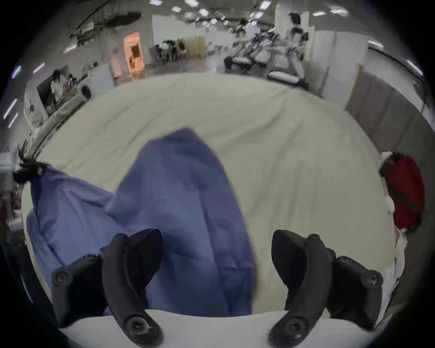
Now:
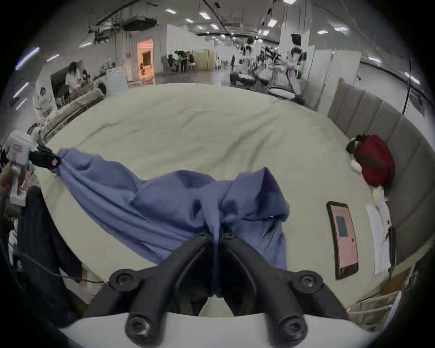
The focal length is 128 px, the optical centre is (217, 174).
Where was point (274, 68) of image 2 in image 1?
[272, 49]
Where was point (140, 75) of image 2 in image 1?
[129, 68]
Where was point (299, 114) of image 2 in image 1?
[321, 113]
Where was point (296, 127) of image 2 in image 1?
[328, 148]
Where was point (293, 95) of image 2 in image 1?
[297, 78]
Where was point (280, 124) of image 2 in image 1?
[306, 145]
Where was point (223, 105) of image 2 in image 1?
[206, 110]
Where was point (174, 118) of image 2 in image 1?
[117, 159]
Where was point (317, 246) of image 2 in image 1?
out of view
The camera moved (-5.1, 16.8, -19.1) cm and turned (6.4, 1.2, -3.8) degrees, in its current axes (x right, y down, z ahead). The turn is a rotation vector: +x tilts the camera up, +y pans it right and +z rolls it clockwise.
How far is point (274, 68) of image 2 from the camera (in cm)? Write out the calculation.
Same point in image 1: (272, 49)
Lens distortion: too large to triangulate
Depth ~ 256.3 cm
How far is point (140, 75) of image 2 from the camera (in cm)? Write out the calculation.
Same point in image 1: (129, 68)
Lens distortion: too large to triangulate
Depth ~ 470.8 cm
